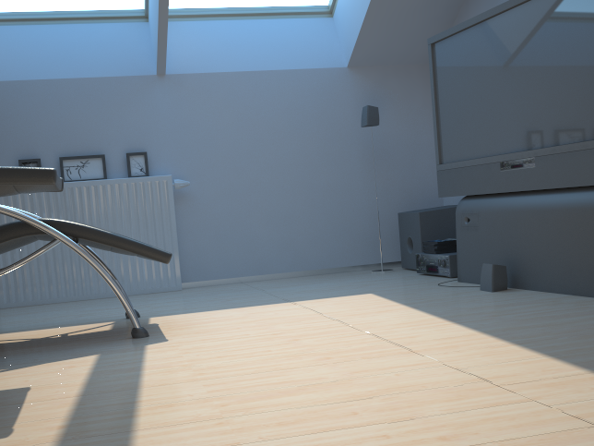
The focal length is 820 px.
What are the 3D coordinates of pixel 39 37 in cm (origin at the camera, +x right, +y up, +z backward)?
(-179, 128, -574)

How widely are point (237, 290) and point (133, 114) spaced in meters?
1.45

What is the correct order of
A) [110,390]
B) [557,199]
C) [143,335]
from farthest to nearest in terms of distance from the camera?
1. [557,199]
2. [143,335]
3. [110,390]

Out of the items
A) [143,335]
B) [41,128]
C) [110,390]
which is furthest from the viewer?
[41,128]

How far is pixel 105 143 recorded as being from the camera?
566 cm

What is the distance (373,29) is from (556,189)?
2.28 metres

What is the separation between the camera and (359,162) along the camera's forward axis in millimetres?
6091

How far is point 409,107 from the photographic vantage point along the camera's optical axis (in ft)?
20.3

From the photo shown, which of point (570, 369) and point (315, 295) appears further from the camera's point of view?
point (315, 295)

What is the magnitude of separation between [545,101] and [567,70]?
21cm

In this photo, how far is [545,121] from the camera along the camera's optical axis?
12.9 feet

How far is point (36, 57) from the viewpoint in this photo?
5648 mm

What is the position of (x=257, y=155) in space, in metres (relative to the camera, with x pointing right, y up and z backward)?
(-0.28, 0.48, -5.91)

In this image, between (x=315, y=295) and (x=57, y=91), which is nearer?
(x=315, y=295)

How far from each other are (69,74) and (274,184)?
160cm

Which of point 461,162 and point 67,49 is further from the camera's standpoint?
point 67,49

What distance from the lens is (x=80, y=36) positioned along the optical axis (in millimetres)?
5810

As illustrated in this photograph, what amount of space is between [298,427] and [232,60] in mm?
4410

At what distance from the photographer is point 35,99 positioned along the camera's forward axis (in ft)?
18.2

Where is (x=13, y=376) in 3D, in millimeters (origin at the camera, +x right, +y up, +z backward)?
(-986, -532, -2827)

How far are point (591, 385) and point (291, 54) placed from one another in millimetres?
4411

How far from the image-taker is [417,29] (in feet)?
19.1

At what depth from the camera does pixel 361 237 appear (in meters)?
6.09
